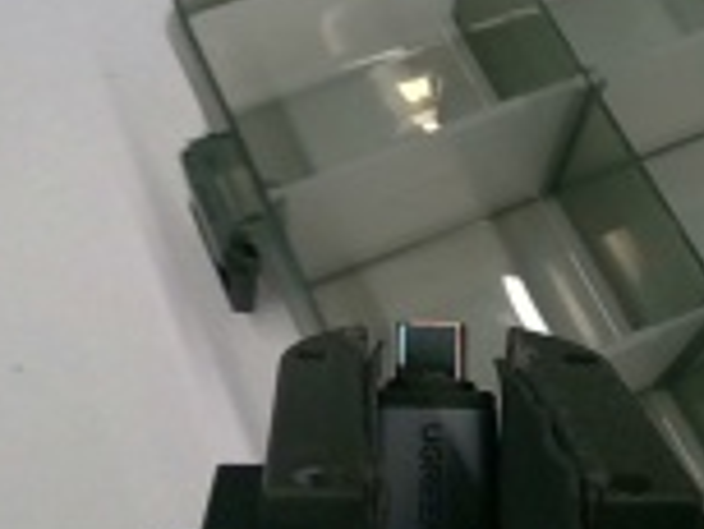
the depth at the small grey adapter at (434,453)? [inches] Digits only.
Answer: 3.6
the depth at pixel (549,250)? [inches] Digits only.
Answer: 8.5
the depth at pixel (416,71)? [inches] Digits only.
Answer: 9.2
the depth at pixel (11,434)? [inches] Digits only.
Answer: 7.8
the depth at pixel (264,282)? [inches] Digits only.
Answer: 8.4
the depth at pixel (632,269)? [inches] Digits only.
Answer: 7.7
